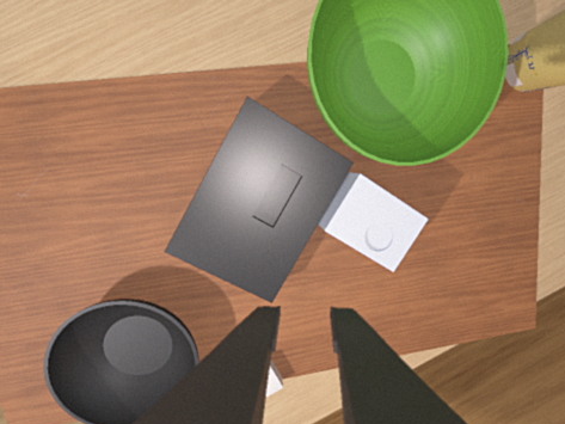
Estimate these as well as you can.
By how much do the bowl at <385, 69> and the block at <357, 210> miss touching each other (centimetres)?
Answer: 1.7
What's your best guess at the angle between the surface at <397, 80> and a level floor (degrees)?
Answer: 0
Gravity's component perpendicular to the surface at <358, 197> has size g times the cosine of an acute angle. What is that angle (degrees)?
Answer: 0
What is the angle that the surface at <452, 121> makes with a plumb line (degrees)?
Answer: 28
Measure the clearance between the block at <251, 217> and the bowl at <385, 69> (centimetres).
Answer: 1.1
